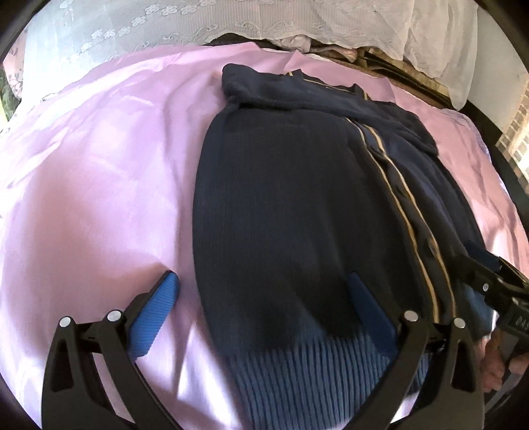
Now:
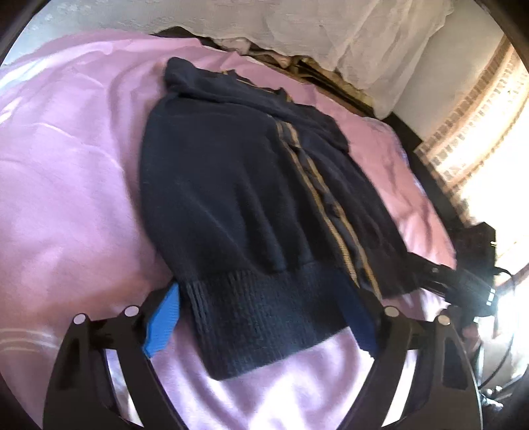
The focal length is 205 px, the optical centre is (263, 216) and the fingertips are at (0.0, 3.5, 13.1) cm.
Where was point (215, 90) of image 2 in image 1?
[280, 96]
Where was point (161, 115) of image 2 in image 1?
[221, 134]
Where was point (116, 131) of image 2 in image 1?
[170, 158]
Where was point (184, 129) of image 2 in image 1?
[249, 148]
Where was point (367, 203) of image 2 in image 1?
[461, 223]
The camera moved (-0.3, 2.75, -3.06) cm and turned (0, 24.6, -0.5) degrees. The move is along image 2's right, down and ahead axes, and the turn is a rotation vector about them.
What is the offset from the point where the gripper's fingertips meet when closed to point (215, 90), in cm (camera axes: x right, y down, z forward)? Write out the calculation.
Same point in image 1: (280, 96)
Lens distortion: too large to triangulate
Estimated depth ≈ 23.5 cm
Right of the camera ≈ -6.6 cm
Down from the camera ≈ -17.2 cm
Offset = (right, down, depth) − fingertips = (-6.6, -17.2, 23.5) − (0.0, 3.5, 13.1) = (-6.6, -20.7, 10.4) cm
Between the fingers? no
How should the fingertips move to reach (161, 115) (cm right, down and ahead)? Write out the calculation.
Same point in image 1: (221, 134)
Lens distortion: too large to triangulate
Estimated depth ≈ 16.3 cm
Right of the camera ≈ -9.8 cm
Down from the camera ≈ -9.8 cm
Offset = (right, down, depth) − fingertips = (-9.8, -9.8, 16.3) − (0.0, 3.5, 13.1) = (-9.8, -13.3, 3.2) cm
Between the fingers? no
